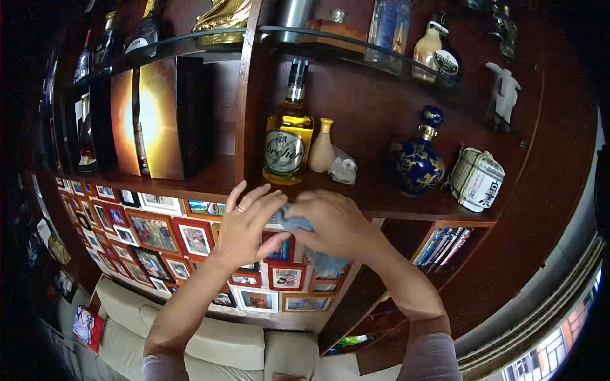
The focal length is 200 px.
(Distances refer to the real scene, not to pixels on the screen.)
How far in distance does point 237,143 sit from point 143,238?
2.624 feet

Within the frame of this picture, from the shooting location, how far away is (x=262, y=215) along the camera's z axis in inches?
11.31

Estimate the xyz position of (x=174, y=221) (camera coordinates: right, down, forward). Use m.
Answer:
(-0.522, 0.103, 0.592)

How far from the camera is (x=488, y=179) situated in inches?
15.56

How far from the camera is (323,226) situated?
25.1cm

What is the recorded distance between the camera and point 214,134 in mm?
447

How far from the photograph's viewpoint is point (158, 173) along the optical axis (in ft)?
1.09

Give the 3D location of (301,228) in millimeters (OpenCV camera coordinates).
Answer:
(-17, 48, 278)

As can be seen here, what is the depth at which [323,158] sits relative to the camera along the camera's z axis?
1.520 feet

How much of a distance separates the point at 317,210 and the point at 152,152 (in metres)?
0.37

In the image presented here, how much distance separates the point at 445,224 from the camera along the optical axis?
1.416ft

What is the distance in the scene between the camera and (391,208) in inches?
18.66

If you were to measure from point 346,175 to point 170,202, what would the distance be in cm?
58.0

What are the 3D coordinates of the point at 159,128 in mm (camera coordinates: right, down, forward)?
(-310, -134, 285)

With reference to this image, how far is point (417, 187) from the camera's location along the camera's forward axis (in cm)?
43.2
